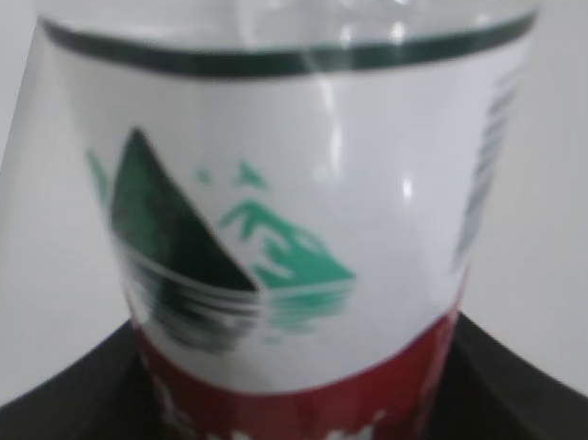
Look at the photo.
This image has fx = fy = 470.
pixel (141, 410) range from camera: 0.087m
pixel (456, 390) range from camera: 0.091m
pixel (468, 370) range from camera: 0.085m
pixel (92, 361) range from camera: 0.083m
